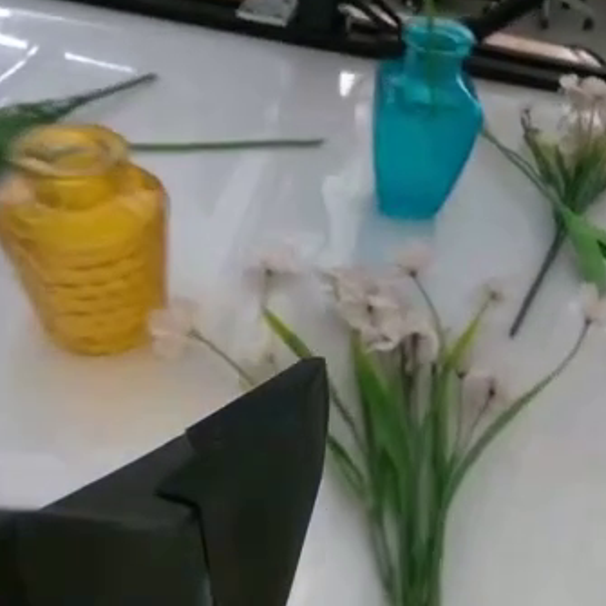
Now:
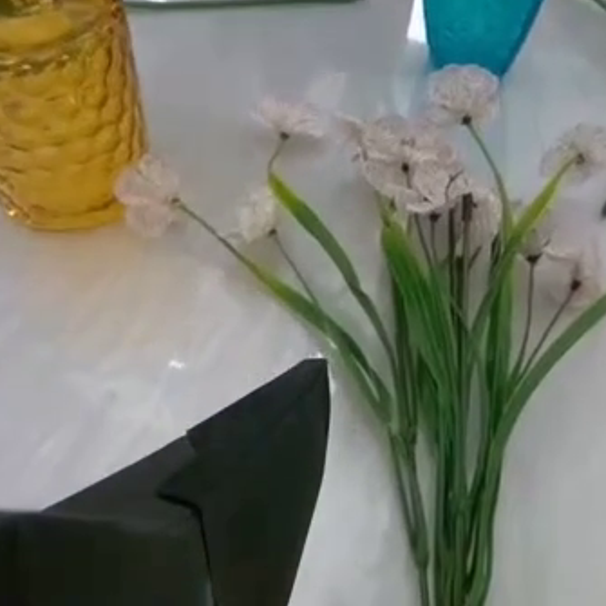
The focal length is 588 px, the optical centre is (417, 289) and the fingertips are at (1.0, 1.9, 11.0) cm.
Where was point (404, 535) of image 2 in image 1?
[379, 582]
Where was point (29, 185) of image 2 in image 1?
[83, 323]
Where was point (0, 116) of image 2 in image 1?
[73, 277]
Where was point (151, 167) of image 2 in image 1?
[175, 308]
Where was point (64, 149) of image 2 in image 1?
[113, 298]
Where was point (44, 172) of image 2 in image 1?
[96, 315]
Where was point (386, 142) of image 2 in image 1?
[354, 289]
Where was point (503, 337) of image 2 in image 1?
[444, 435]
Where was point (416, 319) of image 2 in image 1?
[380, 423]
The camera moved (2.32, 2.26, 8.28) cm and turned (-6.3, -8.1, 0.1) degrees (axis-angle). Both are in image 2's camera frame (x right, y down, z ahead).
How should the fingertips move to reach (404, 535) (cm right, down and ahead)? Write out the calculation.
Same point in image 1: (379, 582)
Lens distortion: small
Without the rotation = (379, 582) rotated by (6.3, 8.1, -0.1) degrees = (463, 505)
Disparity in x = 463 - 404 = 59 px
Pixels from centre = 463 - 417 = 46 px
Depth = (focal length × move right - pixels from centre × move ahead) / disparity = (588 × 2.32 - 46 × 8.28) / 59 = (1364.16 - 380.88) / 59 = 983.28 / 59 = 16.7 cm
Right of the camera = (x - centre x) × depth / focal length = (404 - 417) × 16.7 / 588 = -0.4 cm
Down from the camera = (y - centre y) × depth / focal length = (535 - 289) × 16.7 / 588 = 7.0 cm
From the fingertips = (right, down, depth) - fingertips = (-0.4, 7.0, 16.7) - (1.0, 1.9, 11.0) = (-1.4, 5.1, 5.7) cm
Between the fingers? no
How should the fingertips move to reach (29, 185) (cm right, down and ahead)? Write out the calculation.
Same point in image 1: (83, 323)
Lens distortion: small
Without the rotation = (83, 323) rotated by (6.3, 8.1, -0.1) degrees = (186, 259)
Disparity in x = 186 - 29 = 157 px
Pixels from centre = 186 - 417 = -231 px
Depth = (focal length × move right - pixels from centre × move ahead) / disparity = (588 × 2.32 - (-231) × 8.28) / 157 = (1364.16 - (-1912.68)) / 157 = 3276.84 / 157 = 20.9 cm
Right of the camera ≈ -14.0 cm
Down from the camera ≈ -3.7 cm
From the fingertips = (right, down, depth) - fingertips = (-14.0, -3.7, 20.9) - (1.0, 1.9, 11.0) = (-15.0, -5.6, 9.9) cm
Between the fingers? no
